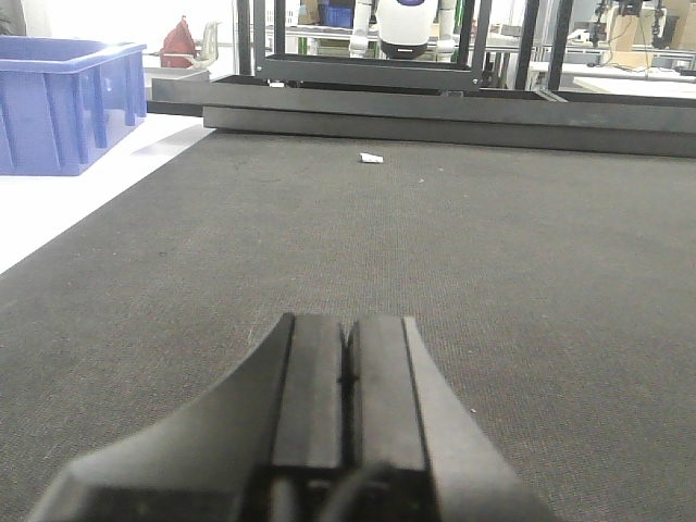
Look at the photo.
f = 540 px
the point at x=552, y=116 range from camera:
88.8 cm
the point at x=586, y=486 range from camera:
26.0 cm
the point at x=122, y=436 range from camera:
28.8 cm
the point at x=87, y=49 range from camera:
102.2 cm
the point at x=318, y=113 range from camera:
92.0 cm
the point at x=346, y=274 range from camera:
46.3 cm
